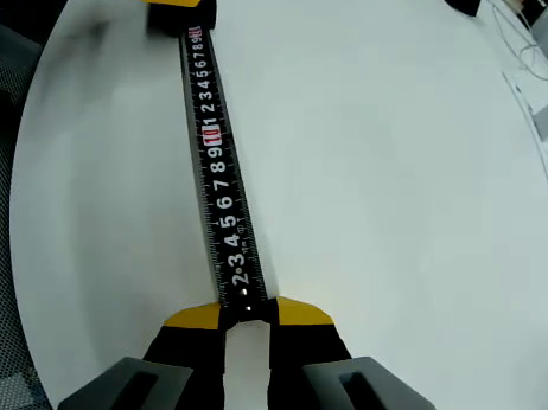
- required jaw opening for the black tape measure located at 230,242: 22 millimeters
